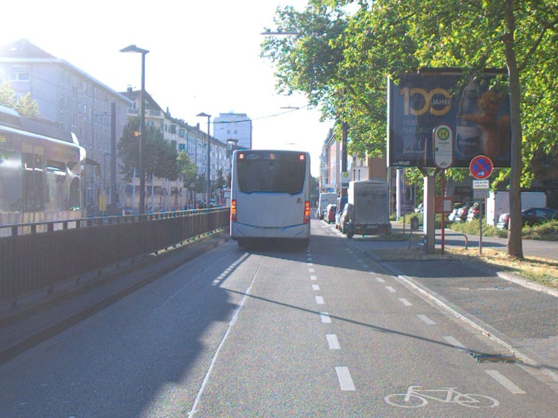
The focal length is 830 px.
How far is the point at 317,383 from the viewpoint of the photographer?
714 centimetres

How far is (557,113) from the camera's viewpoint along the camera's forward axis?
79.5 feet

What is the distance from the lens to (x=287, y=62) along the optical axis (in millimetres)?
55256

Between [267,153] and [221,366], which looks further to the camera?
[267,153]

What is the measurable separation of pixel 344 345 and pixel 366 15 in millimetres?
14383

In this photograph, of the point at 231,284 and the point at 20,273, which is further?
the point at 231,284

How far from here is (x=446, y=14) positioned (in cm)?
1928

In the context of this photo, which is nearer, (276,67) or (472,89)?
(472,89)

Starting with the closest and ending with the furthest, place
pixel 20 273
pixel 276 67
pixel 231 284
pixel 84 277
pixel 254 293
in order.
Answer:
pixel 20 273
pixel 84 277
pixel 254 293
pixel 231 284
pixel 276 67

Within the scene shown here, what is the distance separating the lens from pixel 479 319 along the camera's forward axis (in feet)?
36.6

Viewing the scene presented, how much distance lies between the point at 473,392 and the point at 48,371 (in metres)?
3.71

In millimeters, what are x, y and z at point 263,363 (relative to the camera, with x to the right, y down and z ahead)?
(-146, 1411, 7940)

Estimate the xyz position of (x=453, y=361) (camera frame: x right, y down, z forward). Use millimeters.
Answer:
(1715, 1431, 8121)

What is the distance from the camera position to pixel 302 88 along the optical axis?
51939mm

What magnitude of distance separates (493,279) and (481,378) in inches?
376

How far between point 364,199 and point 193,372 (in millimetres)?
30369

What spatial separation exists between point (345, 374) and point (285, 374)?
556 mm

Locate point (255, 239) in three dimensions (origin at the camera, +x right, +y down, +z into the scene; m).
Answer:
(-0.73, 0.92, 25.90)

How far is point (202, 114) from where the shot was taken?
32746mm

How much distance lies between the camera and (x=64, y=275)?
38.5 feet

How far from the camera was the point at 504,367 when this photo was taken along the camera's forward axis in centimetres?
792

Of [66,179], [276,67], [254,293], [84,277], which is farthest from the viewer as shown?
[276,67]

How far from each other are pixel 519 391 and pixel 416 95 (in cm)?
1853
